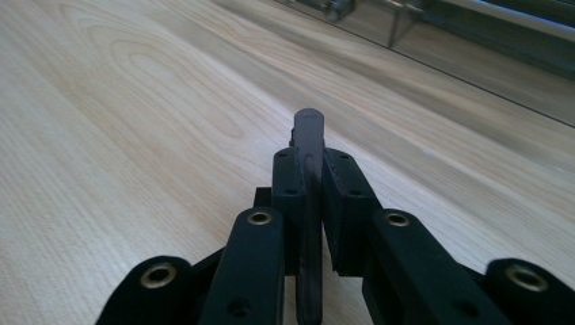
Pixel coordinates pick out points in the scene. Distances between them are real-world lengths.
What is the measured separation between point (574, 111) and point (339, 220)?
14.5 centimetres

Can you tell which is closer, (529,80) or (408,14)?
(529,80)

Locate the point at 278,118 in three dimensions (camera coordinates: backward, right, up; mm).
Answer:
(-149, -4, 23)

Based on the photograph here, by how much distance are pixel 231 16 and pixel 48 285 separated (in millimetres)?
180

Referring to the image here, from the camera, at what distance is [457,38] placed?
6.87 inches

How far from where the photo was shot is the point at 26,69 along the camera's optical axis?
183mm

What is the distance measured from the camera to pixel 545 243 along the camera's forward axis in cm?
10.9

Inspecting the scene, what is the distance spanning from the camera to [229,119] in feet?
0.49

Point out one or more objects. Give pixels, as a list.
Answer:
- thin dark disc (309, 197)

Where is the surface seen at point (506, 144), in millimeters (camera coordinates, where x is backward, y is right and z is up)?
(-133, 100, 9)

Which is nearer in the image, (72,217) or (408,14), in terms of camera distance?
(72,217)

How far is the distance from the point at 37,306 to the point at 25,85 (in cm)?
13.6

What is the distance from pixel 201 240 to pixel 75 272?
0.161 feet

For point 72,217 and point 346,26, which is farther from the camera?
point 346,26

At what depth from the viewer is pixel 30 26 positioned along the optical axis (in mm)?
210

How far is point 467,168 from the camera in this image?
12.7 centimetres

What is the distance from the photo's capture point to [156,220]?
4.81 inches

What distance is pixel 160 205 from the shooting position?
4.96 inches
